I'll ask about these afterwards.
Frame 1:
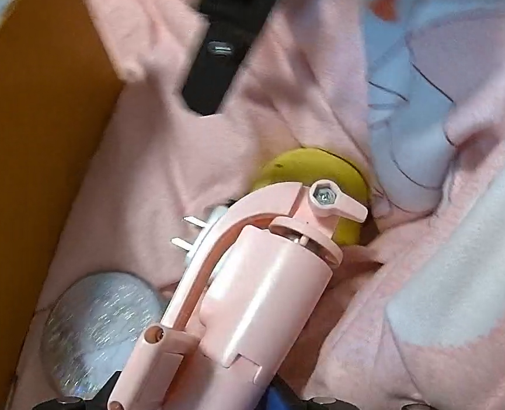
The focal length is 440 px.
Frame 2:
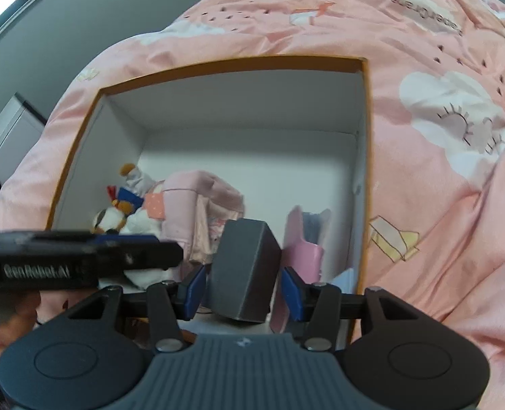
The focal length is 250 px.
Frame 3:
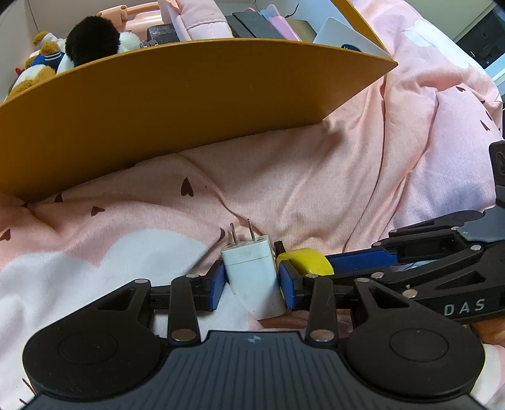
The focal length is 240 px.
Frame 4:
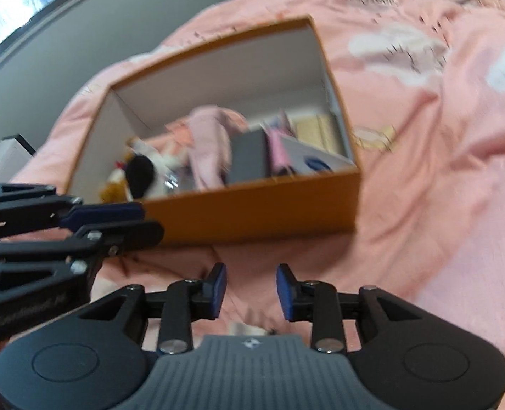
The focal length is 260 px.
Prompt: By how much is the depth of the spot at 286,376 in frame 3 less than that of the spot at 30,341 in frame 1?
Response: 148 millimetres

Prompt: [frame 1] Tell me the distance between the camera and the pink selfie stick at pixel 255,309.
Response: 124 millimetres

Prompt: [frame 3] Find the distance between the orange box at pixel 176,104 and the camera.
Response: 112 millimetres

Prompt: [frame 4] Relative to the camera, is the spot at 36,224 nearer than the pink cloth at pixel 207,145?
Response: yes

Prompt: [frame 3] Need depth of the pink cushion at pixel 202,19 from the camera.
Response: 111 millimetres

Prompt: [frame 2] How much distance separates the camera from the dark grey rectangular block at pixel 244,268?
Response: 177 millimetres

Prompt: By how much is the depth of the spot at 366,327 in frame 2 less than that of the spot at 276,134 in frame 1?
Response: 145 millimetres

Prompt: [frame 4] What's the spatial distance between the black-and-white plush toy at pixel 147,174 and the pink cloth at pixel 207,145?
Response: 70 millimetres

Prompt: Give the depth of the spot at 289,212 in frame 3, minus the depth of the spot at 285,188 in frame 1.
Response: 44 millimetres

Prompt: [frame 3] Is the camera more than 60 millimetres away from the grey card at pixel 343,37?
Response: yes

